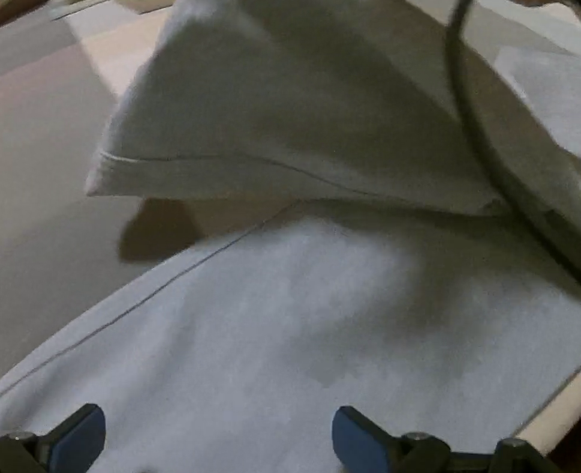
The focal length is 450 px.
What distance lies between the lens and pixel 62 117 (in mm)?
388

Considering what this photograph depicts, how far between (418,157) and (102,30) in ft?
1.729

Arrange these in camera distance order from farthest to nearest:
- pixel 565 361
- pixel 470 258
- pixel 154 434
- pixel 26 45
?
pixel 26 45
pixel 470 258
pixel 565 361
pixel 154 434

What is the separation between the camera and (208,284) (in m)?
0.244

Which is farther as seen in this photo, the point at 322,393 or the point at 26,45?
the point at 26,45

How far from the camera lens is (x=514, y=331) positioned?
22.3 centimetres

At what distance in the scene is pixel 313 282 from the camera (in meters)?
0.245

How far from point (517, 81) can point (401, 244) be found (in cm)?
28.8

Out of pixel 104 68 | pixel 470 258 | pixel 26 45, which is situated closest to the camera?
pixel 470 258

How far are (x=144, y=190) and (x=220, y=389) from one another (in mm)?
111

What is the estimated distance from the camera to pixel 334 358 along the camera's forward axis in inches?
8.36

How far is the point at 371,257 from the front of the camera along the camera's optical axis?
25.6cm

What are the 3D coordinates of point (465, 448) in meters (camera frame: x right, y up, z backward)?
(0.084, -0.092, -0.179)

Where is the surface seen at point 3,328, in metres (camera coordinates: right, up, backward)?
(-0.171, -0.051, -0.225)

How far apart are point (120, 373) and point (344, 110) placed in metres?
0.170

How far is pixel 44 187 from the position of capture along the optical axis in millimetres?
313

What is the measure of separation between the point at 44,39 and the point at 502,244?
2.185 ft

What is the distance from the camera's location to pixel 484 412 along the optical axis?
0.628ft

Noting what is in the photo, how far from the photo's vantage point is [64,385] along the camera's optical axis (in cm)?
20.1

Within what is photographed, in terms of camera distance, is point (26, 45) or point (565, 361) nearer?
point (565, 361)

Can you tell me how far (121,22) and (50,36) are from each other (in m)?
0.123

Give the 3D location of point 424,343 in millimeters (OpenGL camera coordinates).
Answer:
(70, -52, -218)

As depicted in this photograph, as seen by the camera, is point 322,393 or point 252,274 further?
point 252,274
